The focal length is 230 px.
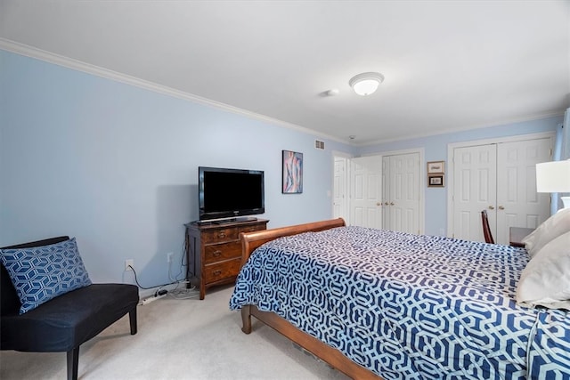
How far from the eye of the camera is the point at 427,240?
2.06 m

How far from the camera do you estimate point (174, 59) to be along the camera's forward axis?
6.89 feet

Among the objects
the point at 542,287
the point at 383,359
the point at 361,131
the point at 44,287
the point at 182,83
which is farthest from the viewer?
the point at 361,131

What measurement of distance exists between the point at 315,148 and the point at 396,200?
7.07 ft

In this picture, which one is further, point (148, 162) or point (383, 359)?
point (148, 162)

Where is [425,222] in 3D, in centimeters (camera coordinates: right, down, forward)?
(278, 64, 462)

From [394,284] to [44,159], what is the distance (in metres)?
2.88

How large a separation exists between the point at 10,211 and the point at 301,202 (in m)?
3.50

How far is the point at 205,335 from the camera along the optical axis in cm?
189

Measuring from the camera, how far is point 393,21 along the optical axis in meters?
1.60

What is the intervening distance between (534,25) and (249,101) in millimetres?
2613

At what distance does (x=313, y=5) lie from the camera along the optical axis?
1477 mm

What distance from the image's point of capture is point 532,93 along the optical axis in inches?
109

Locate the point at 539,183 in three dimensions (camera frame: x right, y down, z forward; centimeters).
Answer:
(237, -6, 217)

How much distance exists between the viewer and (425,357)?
1.00 meters

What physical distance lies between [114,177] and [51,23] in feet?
4.21

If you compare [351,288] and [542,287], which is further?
[351,288]

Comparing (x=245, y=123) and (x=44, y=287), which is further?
(x=245, y=123)

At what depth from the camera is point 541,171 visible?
2.13 meters

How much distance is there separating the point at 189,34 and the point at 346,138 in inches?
154

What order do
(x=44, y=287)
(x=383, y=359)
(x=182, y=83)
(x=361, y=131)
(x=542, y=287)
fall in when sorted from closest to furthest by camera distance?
(x=542, y=287), (x=383, y=359), (x=44, y=287), (x=182, y=83), (x=361, y=131)

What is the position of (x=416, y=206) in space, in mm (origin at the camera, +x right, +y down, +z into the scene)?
(2684, 328, 4758)

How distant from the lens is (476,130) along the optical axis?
160 inches
